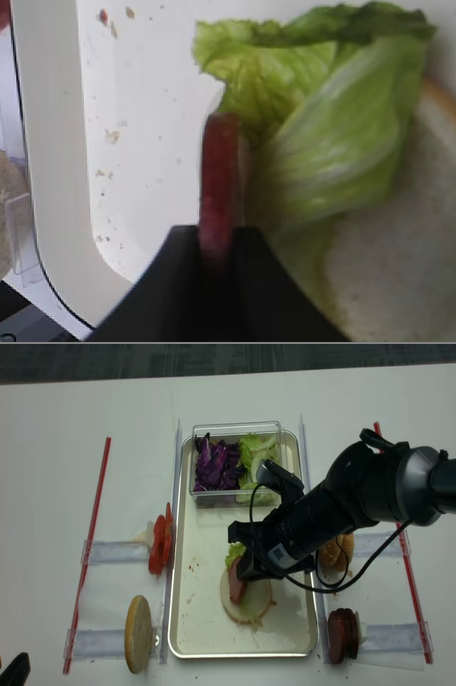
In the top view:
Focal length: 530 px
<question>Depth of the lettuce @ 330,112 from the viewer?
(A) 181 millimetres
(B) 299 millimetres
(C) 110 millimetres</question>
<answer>(C)</answer>
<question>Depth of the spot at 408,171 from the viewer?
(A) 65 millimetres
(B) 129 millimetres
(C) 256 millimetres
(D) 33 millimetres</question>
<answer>(B)</answer>
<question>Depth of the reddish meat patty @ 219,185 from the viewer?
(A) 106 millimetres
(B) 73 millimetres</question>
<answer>(A)</answer>
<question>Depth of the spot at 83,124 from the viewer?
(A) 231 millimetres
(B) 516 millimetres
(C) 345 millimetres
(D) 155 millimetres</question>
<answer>(A)</answer>
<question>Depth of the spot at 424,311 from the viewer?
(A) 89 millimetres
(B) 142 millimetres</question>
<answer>(B)</answer>
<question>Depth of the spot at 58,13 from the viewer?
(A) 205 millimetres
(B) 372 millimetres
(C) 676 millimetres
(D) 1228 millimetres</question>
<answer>(A)</answer>
